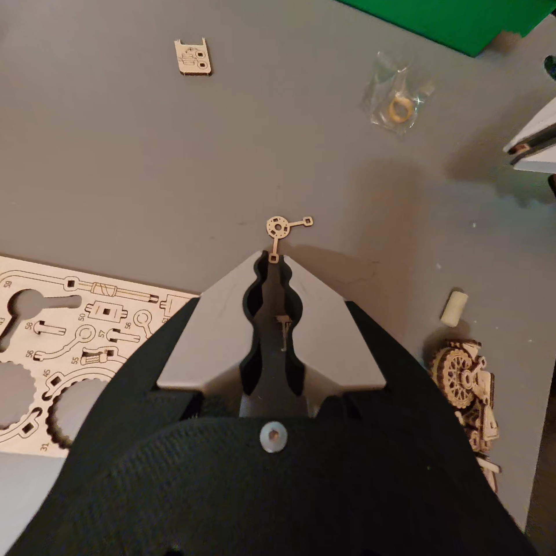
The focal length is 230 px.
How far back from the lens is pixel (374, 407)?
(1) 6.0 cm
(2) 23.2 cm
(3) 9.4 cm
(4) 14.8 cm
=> (1)
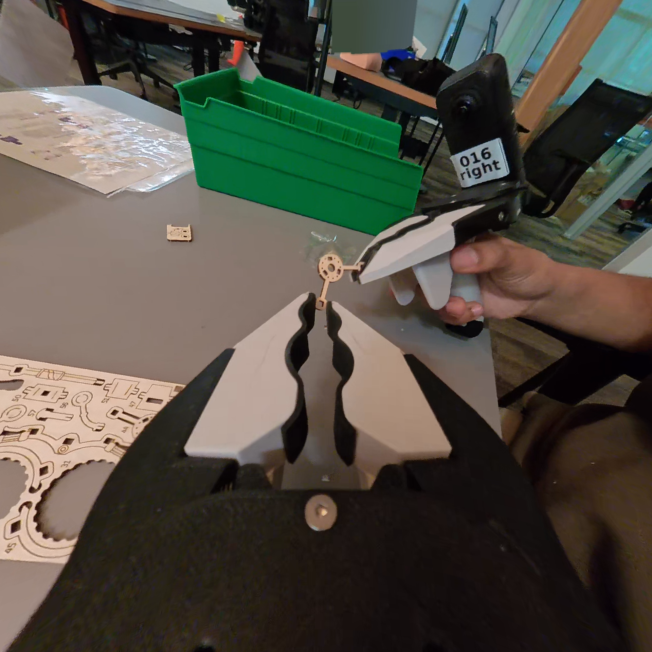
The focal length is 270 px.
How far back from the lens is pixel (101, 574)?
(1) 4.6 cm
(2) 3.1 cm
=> (1)
